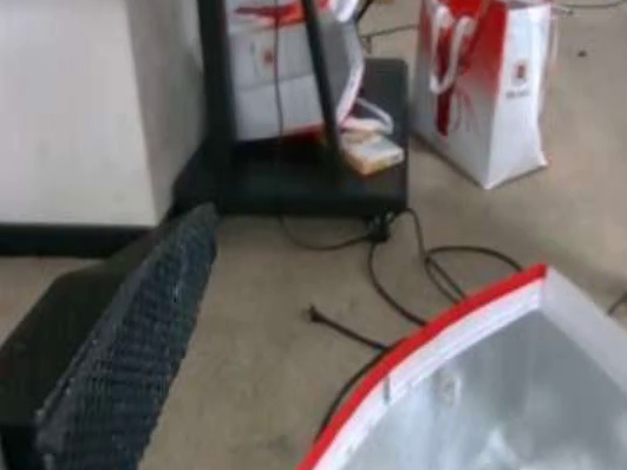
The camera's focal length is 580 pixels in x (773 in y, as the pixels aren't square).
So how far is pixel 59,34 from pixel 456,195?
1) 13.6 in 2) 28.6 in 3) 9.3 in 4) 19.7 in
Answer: 2)
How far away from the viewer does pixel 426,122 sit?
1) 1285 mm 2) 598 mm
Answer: 1)
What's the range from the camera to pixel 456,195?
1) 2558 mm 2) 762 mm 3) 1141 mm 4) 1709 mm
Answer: 3)
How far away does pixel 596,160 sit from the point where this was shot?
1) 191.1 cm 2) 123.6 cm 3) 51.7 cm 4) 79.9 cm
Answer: 2)
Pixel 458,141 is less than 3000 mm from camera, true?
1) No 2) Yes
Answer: 2)
